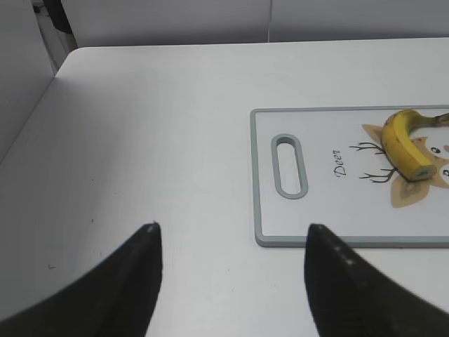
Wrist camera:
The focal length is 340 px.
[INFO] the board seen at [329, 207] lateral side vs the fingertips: Right.
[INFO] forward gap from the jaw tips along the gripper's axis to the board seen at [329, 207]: 259 mm.
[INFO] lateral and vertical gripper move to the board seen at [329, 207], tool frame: 118 mm to the right and 124 mm down.
